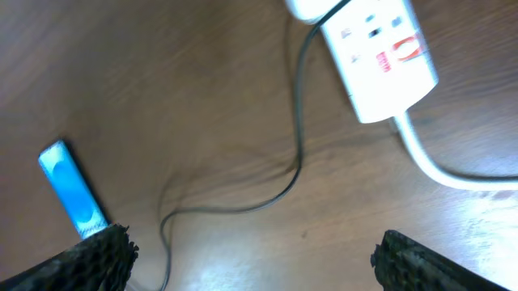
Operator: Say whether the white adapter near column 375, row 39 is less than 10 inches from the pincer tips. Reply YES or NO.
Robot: YES
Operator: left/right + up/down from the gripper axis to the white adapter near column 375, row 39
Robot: 3.9 inches right; 2.4 inches up
